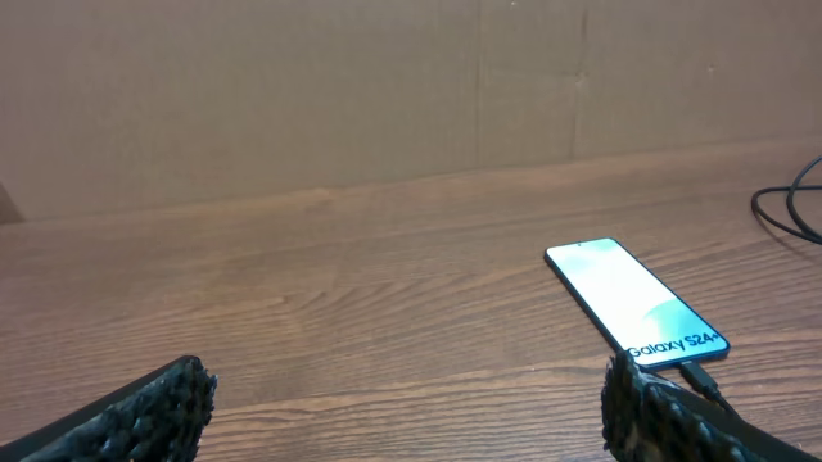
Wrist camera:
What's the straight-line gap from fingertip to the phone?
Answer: 0.291 meters
